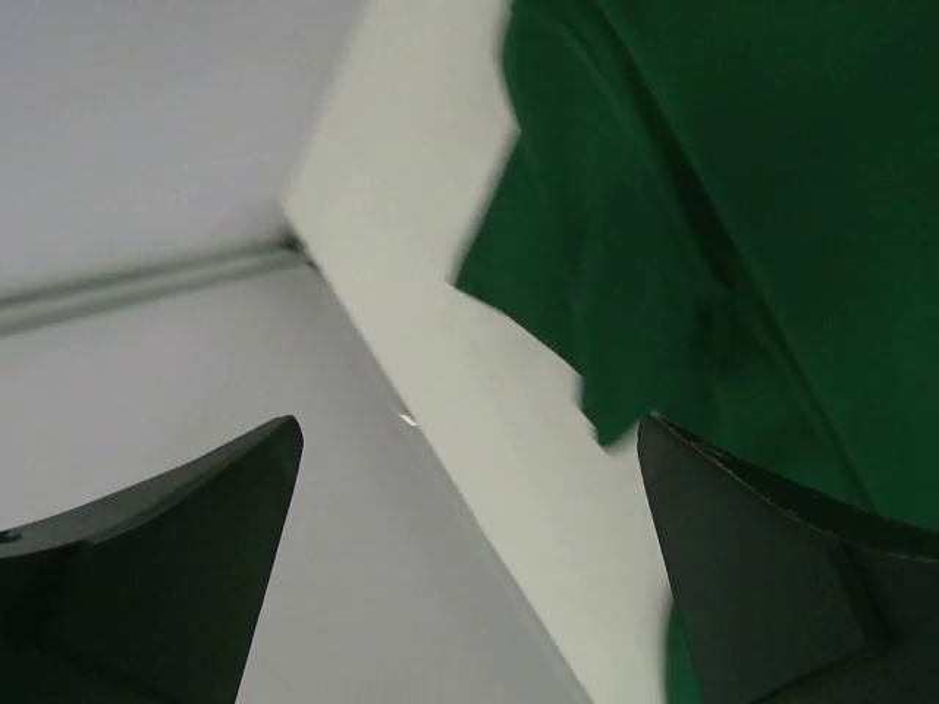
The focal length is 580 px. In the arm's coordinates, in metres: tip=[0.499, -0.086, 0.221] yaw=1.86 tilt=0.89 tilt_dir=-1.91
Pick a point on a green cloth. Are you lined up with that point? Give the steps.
Green cloth: at (709, 226)
Going straight down, the gripper lands at: (744, 288)
Offset right in the picture ≈ -0.020 m
Offset up in the picture ≈ 0.026 m
Picture right, in the arm's axes = (cos(yaw), sin(yaw)) = (cos(1.86), sin(1.86)) = (-0.285, 0.958)
Picture up, in the arm's axes = (-sin(yaw), cos(yaw)) = (-0.958, -0.285)
Move = offset right × picture right + offset up × picture up = -0.020 × (-0.285, 0.958) + 0.026 × (-0.958, -0.285) = (-0.019, -0.027) m
Goal = tip + move = (0.499, -0.086) + (-0.019, -0.027) = (0.480, -0.113) m
Distance to move = √((-0.019)² + (-0.027)²) = 0.033 m
Lined up (within 0.02 m)? 0.033 ≥ 0.02, so no
